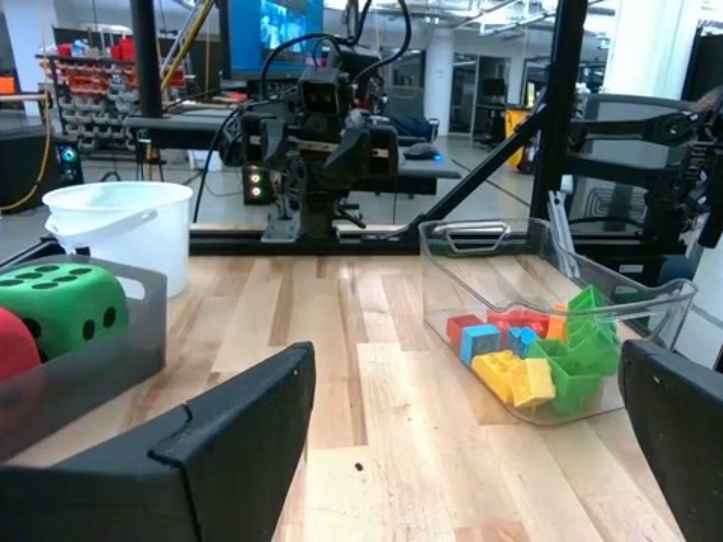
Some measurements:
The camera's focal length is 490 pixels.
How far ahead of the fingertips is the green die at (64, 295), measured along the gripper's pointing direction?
Something like 0.244 meters.
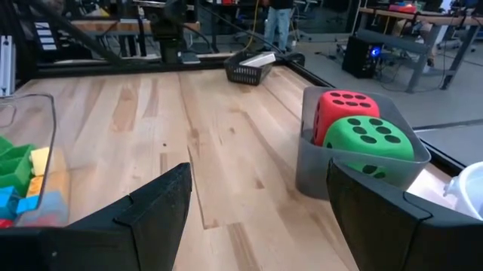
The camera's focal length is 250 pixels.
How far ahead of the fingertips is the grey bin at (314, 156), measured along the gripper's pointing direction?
Something like 0.159 meters.
